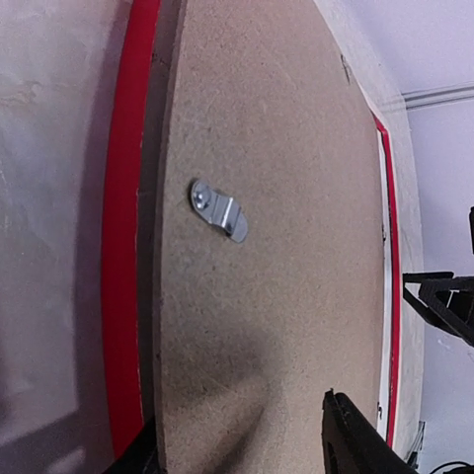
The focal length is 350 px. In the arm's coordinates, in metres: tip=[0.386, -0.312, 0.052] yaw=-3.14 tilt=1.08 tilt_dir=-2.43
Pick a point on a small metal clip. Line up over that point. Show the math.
Small metal clip: at (216, 207)
Where the gripper would land: (237, 406)
Gap right in the image ≈ -0.011 m
Gap up in the image ≈ 0.059 m
Image right, in the arm's axes = (cos(yaw), sin(yaw)) = (cos(-3.14), sin(-3.14)) = (-1.000, -0.002)
Image up, in the arm's axes = (-sin(yaw), cos(yaw)) = (0.002, -1.000)
Move = gap right × image right + gap up × image up = -0.011 × (-1.000, -0.002) + 0.059 × (0.002, -1.000) = (0.011, -0.059) m
Target = tip + move = (0.386, -0.312) + (0.011, -0.059) = (0.397, -0.371) m
Length of the move = √(0.011² + (-0.059)²) = 0.060 m
Lined up to begin with (within 0.02 m)? 0.060 ≥ 0.02, so no
